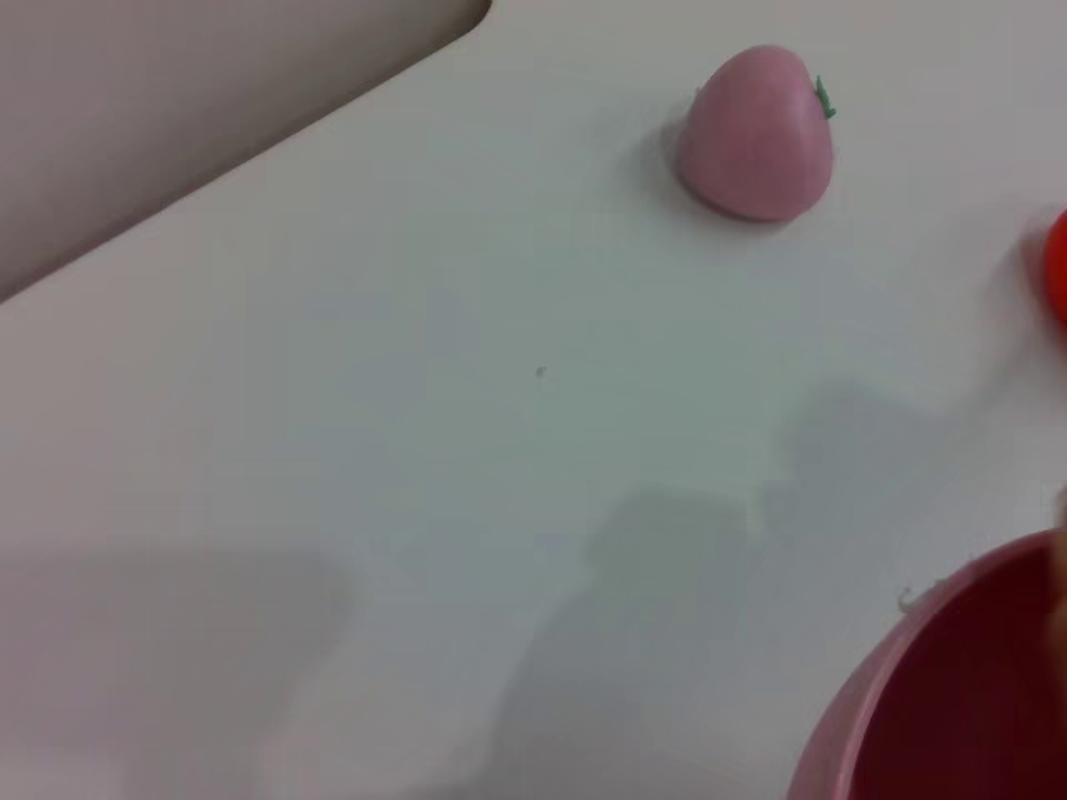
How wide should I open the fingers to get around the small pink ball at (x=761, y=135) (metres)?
approx. 0.059 m
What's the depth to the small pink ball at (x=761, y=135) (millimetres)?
approx. 380 mm
